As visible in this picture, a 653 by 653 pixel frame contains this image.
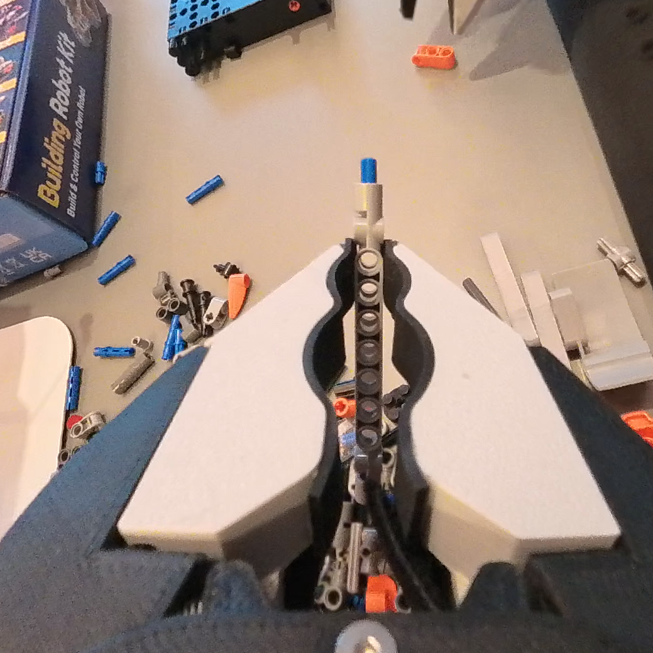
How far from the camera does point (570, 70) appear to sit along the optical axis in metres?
0.227

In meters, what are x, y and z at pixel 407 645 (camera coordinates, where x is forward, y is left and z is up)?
(0.051, -0.008, -0.031)

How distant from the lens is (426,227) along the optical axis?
0.764 ft

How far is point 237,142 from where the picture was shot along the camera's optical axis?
0.994 ft

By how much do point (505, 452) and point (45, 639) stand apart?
6.0cm

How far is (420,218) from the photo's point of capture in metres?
0.236

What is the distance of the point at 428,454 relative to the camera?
2.91 inches

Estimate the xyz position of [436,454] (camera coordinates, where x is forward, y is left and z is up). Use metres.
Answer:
(0.074, -0.017, -0.018)

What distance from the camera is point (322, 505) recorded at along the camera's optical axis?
0.239 ft

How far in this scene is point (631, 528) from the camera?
62mm

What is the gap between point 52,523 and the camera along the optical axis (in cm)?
7.0

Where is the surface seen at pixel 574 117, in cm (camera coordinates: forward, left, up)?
(21.9, -11.6, 9.7)

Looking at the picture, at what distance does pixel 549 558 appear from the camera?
61mm
